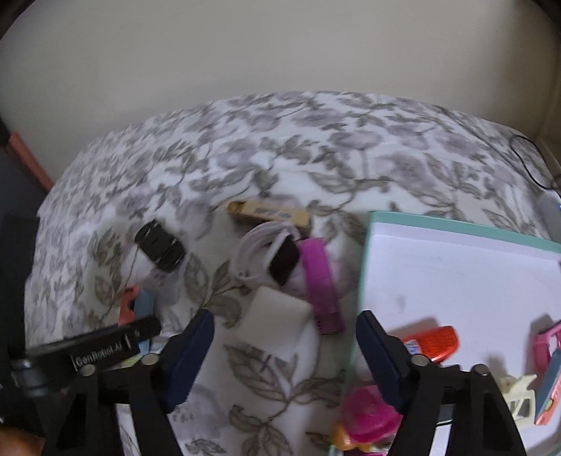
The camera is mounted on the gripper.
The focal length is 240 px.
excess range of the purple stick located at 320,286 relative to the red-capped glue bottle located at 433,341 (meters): 0.055
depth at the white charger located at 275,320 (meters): 0.149
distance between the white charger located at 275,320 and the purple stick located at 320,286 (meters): 0.047
